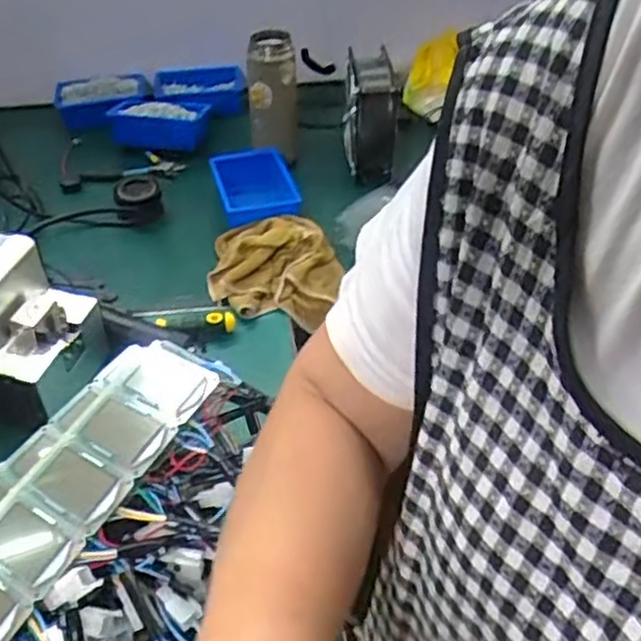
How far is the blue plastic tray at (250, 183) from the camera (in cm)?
95.5
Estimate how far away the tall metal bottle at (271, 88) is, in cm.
102.7
